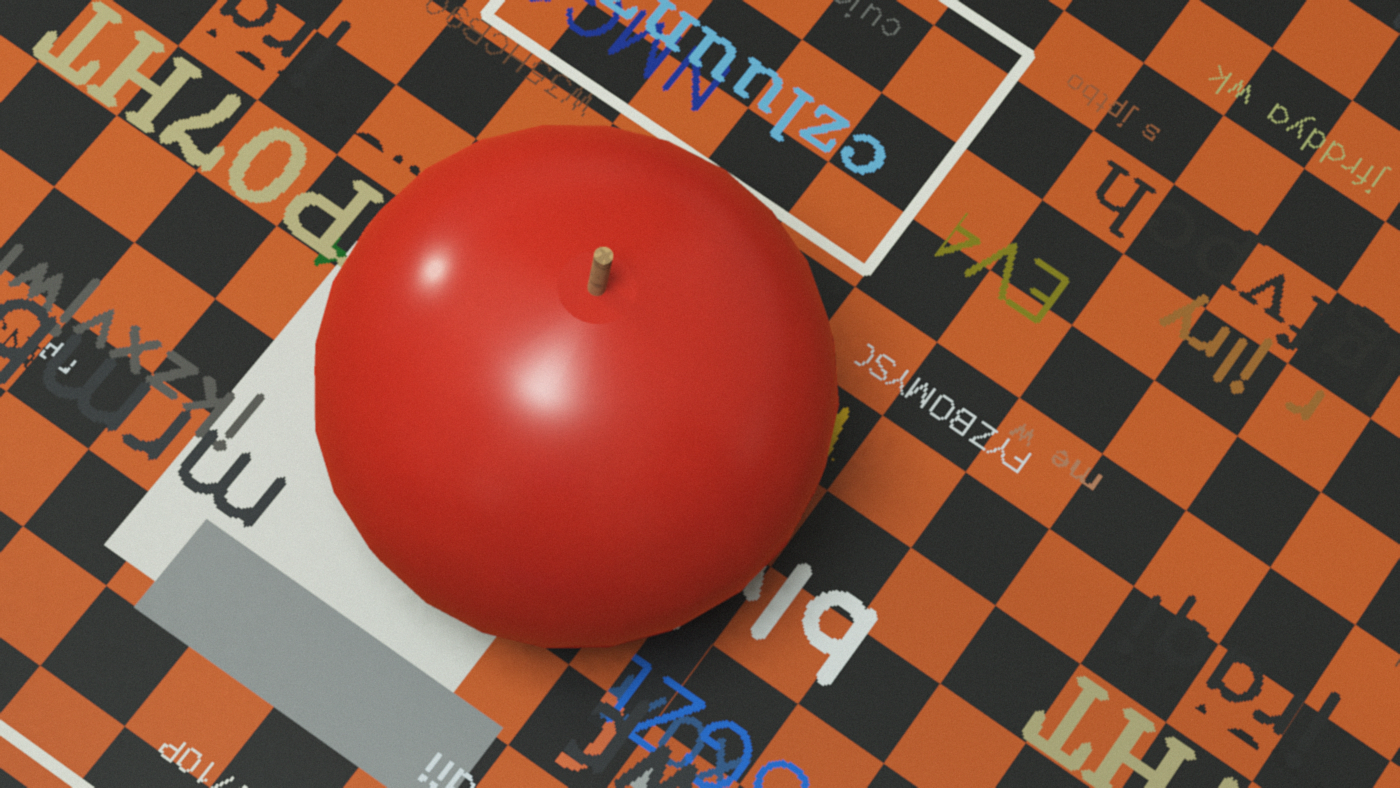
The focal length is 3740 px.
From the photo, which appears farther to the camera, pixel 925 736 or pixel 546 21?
pixel 546 21

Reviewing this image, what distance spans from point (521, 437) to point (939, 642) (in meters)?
0.091

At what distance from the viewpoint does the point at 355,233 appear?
56.7cm

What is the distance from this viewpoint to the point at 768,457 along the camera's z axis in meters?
0.502

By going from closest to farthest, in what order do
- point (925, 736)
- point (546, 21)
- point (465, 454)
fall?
1. point (465, 454)
2. point (925, 736)
3. point (546, 21)

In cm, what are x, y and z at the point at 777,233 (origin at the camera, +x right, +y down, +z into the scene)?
(1.1, -2.2, 51.5)

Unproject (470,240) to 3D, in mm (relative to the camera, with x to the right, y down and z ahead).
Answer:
(-31, -20, 499)

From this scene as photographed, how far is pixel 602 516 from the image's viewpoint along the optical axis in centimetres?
49.3

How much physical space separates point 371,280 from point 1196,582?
0.138 metres

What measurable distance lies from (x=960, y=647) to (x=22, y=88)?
166 mm

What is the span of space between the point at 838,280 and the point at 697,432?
0.280ft

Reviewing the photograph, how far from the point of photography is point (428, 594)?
514 millimetres

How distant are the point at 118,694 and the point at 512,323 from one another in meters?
0.090

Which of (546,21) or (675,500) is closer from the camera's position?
(675,500)

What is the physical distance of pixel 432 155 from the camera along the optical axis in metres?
0.574

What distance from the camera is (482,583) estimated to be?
1.650 feet

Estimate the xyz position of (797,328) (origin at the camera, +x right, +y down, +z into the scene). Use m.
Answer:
(0.013, -0.009, 0.507)

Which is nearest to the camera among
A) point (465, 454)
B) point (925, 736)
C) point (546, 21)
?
point (465, 454)

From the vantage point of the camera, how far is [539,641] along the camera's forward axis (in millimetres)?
515

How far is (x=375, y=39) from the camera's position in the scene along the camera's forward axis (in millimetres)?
580

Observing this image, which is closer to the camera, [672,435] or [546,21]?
[672,435]

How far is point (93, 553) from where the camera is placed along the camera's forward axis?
543 millimetres

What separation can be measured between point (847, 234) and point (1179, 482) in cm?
6.3
